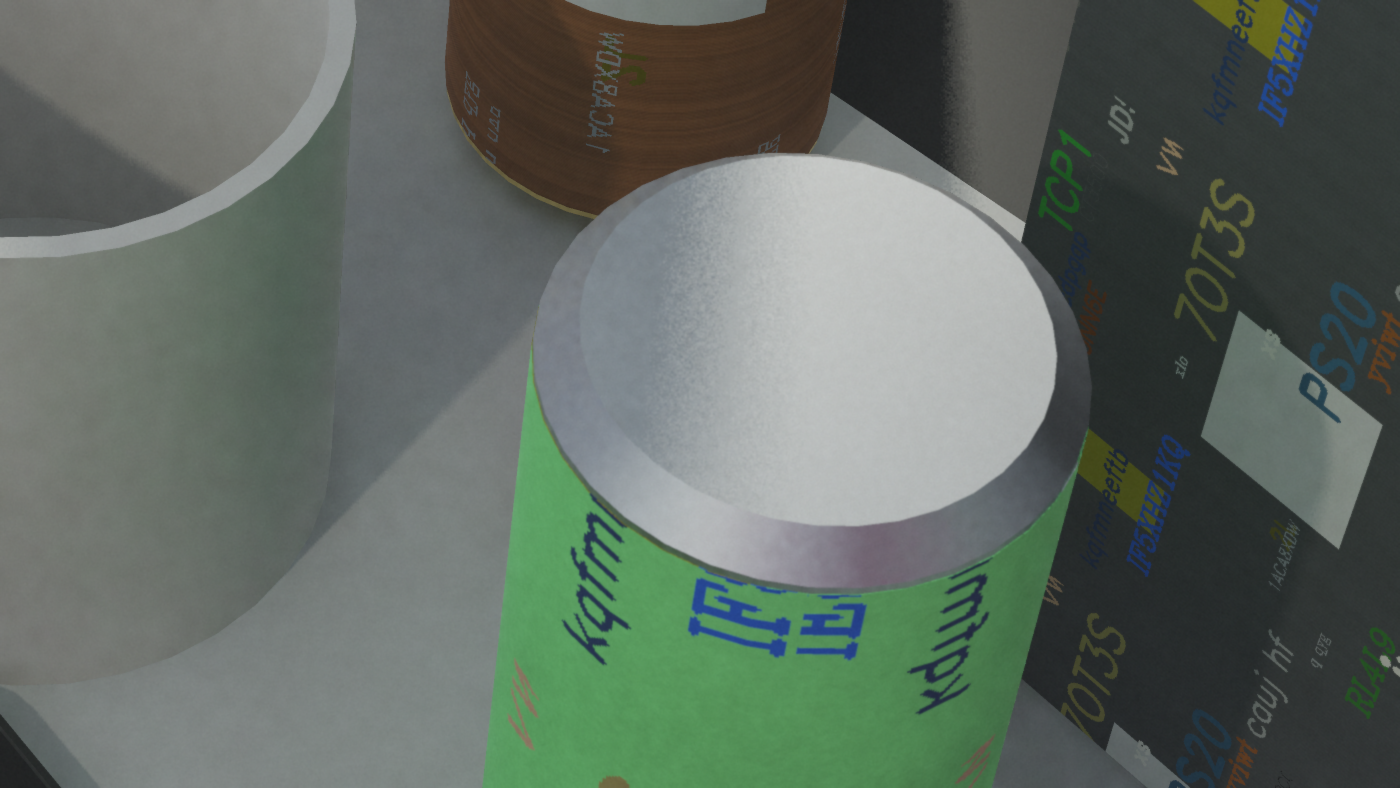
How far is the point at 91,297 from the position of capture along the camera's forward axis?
0.486 meters

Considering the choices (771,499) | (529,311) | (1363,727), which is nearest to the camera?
(771,499)

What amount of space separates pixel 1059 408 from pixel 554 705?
0.060 metres

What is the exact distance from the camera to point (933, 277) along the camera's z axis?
41.8cm

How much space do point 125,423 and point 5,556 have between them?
27 millimetres

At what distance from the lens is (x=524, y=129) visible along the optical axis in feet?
1.920

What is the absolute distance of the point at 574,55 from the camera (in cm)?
57.0

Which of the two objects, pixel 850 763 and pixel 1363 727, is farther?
pixel 1363 727

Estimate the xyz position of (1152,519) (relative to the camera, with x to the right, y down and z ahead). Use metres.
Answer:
(0.053, 0.015, 0.516)

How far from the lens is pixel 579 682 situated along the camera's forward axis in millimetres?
425

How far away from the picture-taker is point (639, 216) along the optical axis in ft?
1.376

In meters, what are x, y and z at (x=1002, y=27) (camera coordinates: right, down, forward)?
(0.043, -0.052, 0.630)

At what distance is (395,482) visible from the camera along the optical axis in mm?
566

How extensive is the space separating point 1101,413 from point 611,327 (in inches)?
4.58

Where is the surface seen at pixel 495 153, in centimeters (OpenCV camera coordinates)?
(-2.8, -3.2, 59.3)

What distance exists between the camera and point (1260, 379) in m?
0.487

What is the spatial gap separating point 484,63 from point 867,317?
0.179 m

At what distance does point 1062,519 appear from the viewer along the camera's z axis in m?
0.418

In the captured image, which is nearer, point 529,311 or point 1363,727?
point 1363,727

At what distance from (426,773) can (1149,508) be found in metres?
0.095

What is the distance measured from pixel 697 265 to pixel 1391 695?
0.404 feet

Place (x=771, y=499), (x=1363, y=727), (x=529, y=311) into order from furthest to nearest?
1. (x=529, y=311)
2. (x=1363, y=727)
3. (x=771, y=499)

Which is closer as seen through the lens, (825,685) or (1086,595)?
(825,685)
